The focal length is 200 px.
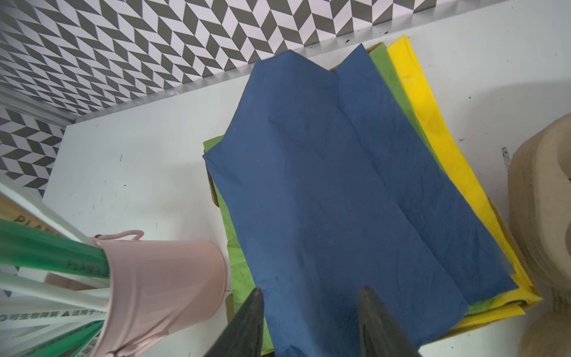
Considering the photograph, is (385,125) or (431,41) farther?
(431,41)

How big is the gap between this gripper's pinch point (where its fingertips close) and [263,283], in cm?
7.1

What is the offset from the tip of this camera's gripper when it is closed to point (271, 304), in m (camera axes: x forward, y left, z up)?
(0.057, 0.023, -0.034)

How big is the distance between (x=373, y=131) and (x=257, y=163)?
0.102 meters

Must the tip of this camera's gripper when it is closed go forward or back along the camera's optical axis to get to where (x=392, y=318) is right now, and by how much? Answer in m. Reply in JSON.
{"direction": "back", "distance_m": 0.020}

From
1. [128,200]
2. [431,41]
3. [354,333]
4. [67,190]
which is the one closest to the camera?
[354,333]

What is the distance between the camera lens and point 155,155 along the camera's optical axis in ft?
1.105

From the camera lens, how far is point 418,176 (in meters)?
0.152

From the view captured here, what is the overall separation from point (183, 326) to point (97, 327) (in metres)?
0.064

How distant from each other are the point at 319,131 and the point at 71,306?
0.727 feet

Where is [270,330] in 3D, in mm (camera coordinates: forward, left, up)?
(156, 19, -107)

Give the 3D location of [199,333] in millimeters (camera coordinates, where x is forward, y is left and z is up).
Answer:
(225, 107, -157)

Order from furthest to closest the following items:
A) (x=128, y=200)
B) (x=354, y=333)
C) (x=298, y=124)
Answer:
(x=128, y=200), (x=298, y=124), (x=354, y=333)

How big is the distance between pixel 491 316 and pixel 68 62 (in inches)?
22.79

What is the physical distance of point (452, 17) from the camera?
0.234 meters

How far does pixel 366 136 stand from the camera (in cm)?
17.4

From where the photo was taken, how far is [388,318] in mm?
73

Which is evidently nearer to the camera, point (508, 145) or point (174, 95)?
point (508, 145)

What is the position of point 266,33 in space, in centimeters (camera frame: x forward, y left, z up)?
(27.2, 3.8, 19.2)

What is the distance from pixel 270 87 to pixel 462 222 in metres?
0.159

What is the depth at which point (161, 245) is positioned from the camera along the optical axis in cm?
18.3

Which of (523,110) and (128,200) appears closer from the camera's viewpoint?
(523,110)

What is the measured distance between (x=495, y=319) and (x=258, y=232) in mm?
153

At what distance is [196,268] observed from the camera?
7.72 inches

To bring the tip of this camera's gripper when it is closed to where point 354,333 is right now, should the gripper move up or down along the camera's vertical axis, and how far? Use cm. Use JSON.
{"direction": "down", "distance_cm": 2.1}

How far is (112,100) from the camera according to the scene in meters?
0.398

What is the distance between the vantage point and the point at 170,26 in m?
0.265
